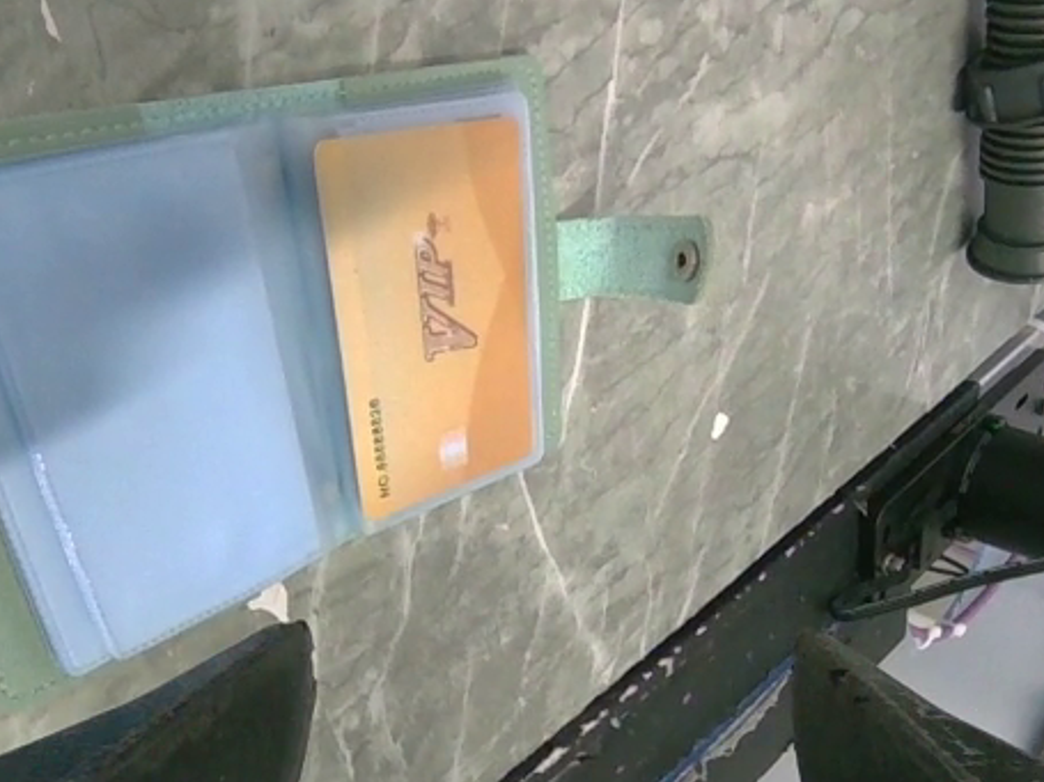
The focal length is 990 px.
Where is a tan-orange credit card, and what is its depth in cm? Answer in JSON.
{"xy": [425, 225], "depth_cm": 21.9}
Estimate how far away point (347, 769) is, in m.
0.276
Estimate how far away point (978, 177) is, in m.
0.445
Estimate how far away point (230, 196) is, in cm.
18.7
